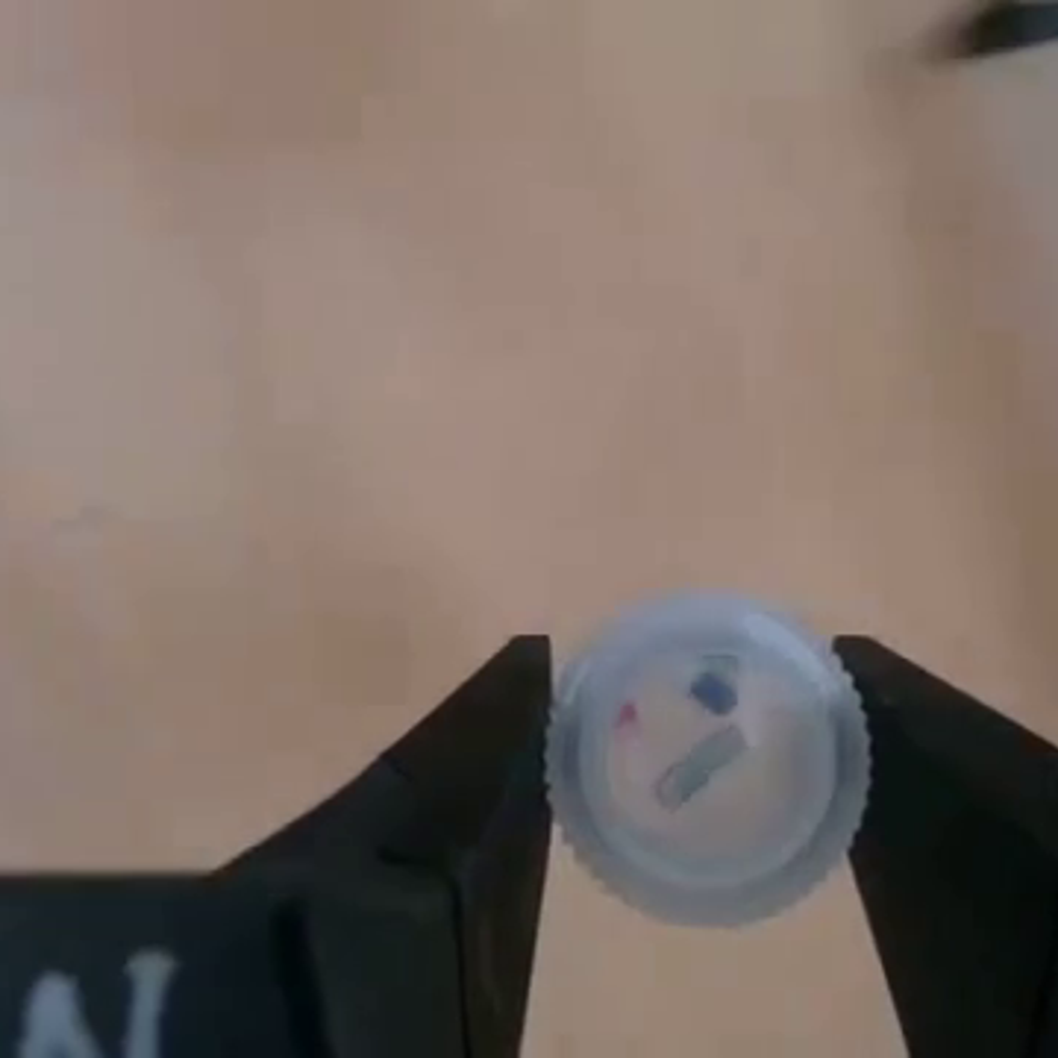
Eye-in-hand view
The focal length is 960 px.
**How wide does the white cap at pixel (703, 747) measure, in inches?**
1.2 inches.

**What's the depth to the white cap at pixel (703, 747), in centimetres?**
8.8 centimetres.

